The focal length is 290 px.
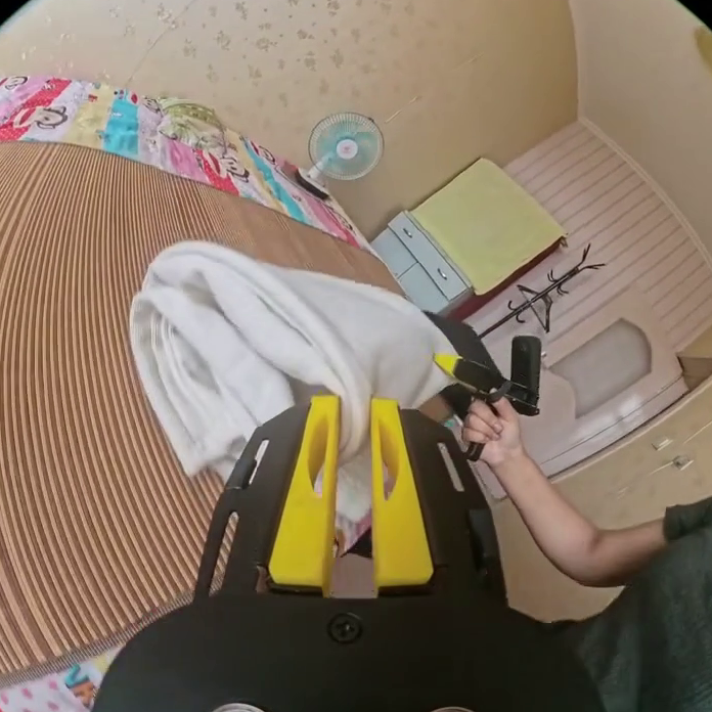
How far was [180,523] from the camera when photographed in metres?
0.184

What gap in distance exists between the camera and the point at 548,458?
206.3cm

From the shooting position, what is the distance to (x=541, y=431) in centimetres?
210.3

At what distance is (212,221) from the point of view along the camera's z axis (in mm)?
513

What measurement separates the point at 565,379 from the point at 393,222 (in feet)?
6.107

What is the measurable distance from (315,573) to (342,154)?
1.506 meters

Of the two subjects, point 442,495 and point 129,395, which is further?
point 129,395

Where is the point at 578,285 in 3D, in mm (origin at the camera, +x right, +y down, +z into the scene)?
(1778, -637, 1914)

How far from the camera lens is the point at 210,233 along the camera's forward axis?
0.485 metres

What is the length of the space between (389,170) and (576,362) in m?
2.020

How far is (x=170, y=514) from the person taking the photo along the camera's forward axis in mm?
184

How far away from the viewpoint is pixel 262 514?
0.220ft

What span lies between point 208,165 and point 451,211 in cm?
184.2

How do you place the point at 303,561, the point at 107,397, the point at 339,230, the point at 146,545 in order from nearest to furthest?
the point at 303,561, the point at 146,545, the point at 107,397, the point at 339,230

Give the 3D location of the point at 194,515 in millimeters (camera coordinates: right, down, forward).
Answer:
(-138, 128, 196)

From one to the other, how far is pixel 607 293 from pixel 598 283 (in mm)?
100

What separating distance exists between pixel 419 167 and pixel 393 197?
297mm

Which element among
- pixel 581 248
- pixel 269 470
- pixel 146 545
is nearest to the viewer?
pixel 269 470

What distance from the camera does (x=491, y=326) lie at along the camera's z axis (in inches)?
84.20

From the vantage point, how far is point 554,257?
6.449 feet

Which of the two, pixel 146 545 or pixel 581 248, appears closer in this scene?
pixel 146 545

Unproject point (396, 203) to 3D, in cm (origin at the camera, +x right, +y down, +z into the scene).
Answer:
(29.4, -115.2, 202.3)

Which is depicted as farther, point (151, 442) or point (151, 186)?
point (151, 186)
